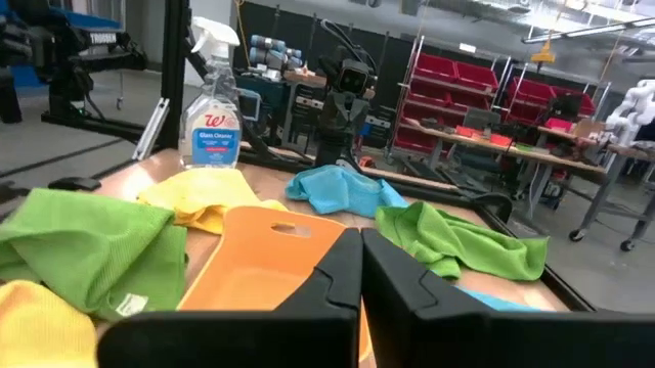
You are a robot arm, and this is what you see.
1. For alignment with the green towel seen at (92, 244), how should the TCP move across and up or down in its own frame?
214 mm to the left, then 90 mm down.
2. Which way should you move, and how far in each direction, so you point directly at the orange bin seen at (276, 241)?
72 mm to the left, then 136 mm down.
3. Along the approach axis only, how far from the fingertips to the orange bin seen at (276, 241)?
232 mm.
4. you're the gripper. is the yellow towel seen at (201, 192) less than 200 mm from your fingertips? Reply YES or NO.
NO.
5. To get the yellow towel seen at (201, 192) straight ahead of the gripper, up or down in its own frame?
Down.
